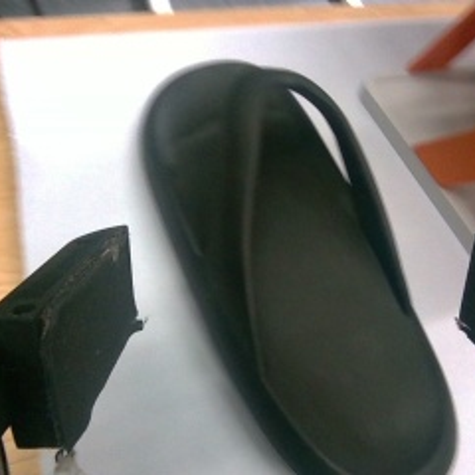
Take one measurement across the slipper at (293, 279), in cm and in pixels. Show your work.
Real size ≈ 10.1 cm
Edges: (204, 315), (392, 241)
Size in pixels = sqrt((392 - 204)^2 + (315 - 241)^2) = 202 px
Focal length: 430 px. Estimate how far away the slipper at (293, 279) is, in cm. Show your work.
Depth = focal length * real size / size in pixels = 430 * 10.1 / 202 = 21.5 cm
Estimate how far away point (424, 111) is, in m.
0.330
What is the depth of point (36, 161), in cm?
26.6
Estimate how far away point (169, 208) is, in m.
0.238
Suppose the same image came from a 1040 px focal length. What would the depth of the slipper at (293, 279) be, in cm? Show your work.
Depth = focal length * real size / size in pixels = 1040 * 10.1 / 202 = 52.0 cm
